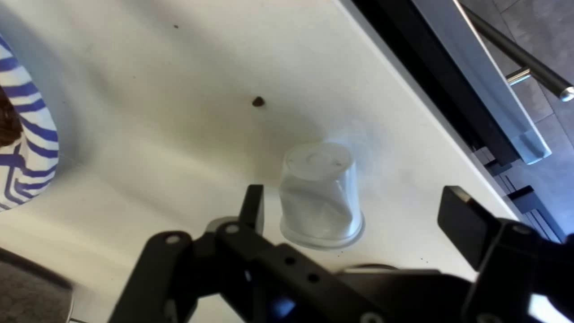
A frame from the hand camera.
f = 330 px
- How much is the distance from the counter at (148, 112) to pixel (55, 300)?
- 196 millimeters
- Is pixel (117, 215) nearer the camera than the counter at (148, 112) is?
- No
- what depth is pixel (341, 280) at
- 85 millimeters
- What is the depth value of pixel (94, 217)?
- 232 millimeters
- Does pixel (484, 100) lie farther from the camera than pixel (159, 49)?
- Yes
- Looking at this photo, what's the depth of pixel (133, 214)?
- 230 millimeters
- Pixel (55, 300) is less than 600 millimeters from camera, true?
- Yes
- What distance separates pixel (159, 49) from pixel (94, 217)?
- 144 millimeters
